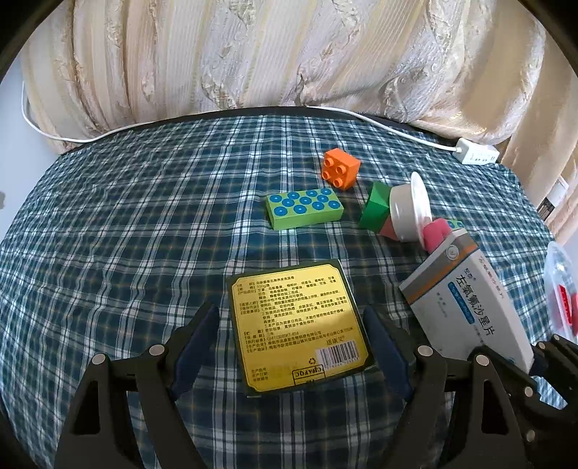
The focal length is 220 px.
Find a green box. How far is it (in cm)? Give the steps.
Position in the image: (314, 206)
Opposite edges: (268, 213), (339, 201)
Size in pixels = sqrt((339 - 268)**2 + (213 - 201)**2) = 72 px
Physical size ~ 6.2 cm
Depth = focal length * physical size / size in pixels = 220 * 6.2 / 72 = 18.9 cm
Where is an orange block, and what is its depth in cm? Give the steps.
Position in the image: (340, 168)
Opposite edges: (323, 160), (356, 179)
Size in pixels = sqrt((356 - 323)**2 + (179 - 160)**2) = 38 px
Physical size ~ 3.8 cm
Depth = focal length * physical size / size in pixels = 220 * 3.8 / 38 = 22.0 cm
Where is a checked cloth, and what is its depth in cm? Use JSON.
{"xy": [135, 228], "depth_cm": 17.6}
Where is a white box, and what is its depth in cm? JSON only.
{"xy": [462, 306], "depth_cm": 9.5}
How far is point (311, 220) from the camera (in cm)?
18.3
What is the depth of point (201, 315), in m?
0.094
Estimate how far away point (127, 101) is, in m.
0.289
